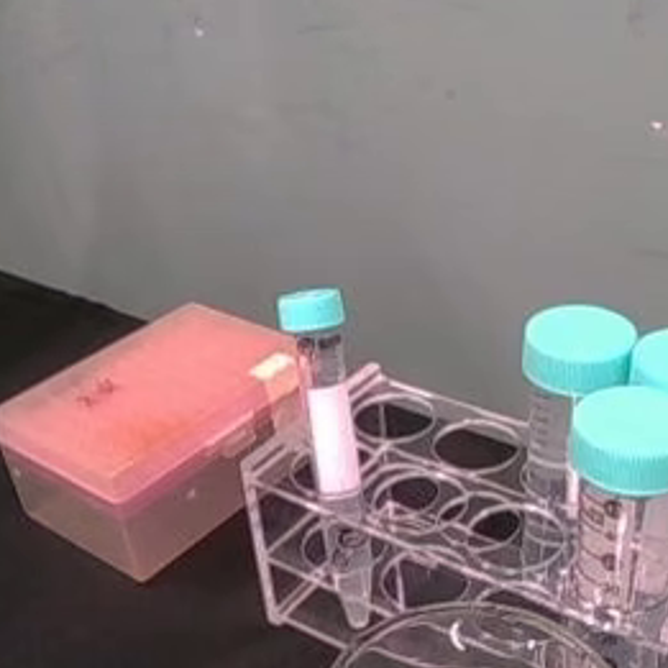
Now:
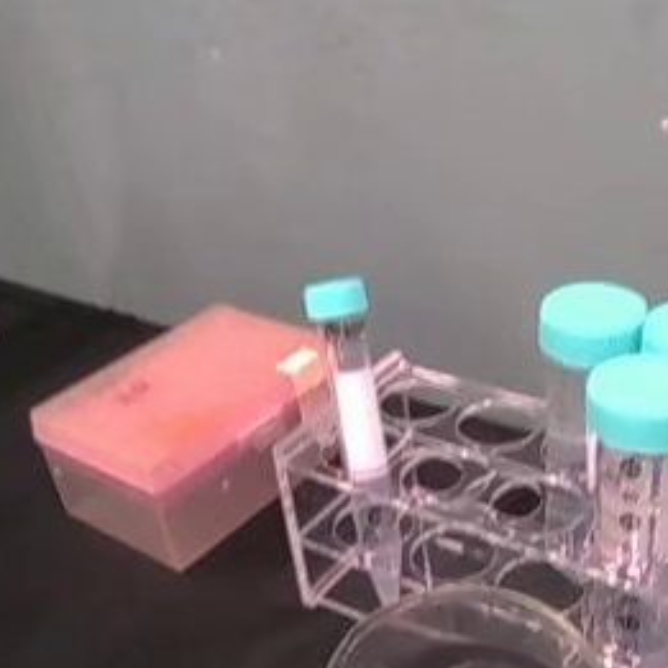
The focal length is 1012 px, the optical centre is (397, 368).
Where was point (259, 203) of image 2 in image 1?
[238, 191]
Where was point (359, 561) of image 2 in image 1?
[327, 582]
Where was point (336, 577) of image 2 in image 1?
[302, 596]
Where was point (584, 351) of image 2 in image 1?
[571, 379]
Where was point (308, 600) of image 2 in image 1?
[273, 618]
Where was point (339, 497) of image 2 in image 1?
[308, 516]
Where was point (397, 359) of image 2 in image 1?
[375, 371]
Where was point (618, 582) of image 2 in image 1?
[596, 622]
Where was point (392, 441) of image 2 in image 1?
[366, 458]
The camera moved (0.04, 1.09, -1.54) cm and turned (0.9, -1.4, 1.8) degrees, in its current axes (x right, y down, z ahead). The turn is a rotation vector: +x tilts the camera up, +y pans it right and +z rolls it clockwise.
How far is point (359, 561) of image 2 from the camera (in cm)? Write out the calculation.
Match in image 1: (327, 582)
Lens distortion: small
With the camera's turn undone = (327, 582) rotated by (-0.9, 1.4, -1.8) degrees = (359, 600)
Shift in y = 600 - 561 = 39 px
Pixels from centre = 600 - 368 = 232 px
Depth = (focal length × move down - pixels from centre × move ahead) / shift = (1012 × 1.09 - 232 × (-1.54)) / 39 = (1103.08 - (-357.28)) / 39 = 1460.36 / 39 = 37.4 cm
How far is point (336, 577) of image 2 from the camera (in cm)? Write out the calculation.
Match in image 1: (302, 596)
Lens distortion: small
With the camera's turn undone = (302, 596) rotated by (-0.9, 1.4, -1.8) degrees = (334, 615)
Shift in y = 615 - 577 = 38 px
Pixels from centre = 615 - 368 = 247 px
Depth = (focal length × move down - pixels from centre × move ahead) / shift = (1012 × 1.09 - 247 × (-1.54)) / 38 = (1103.08 - (-380.38)) / 38 = 1483.46 / 38 = 39.0 cm
